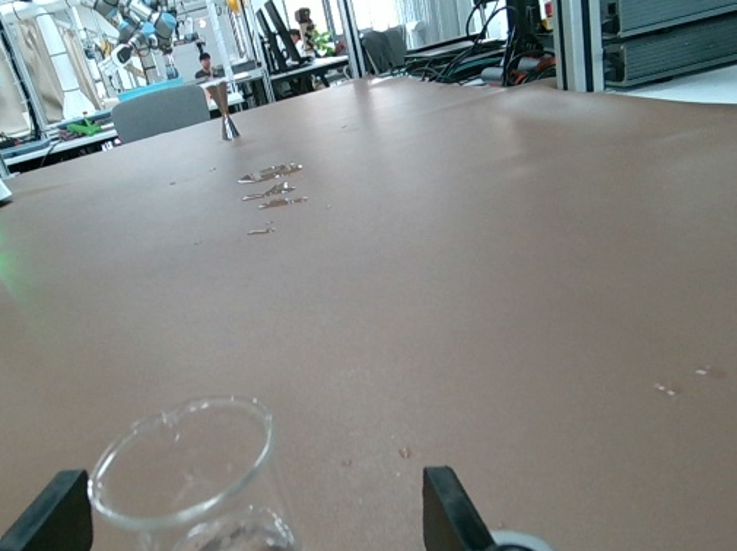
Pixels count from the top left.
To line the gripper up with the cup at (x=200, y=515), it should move 2.3 cm to the left and 3.0 cm down.
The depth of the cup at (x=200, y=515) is 19.7 cm.
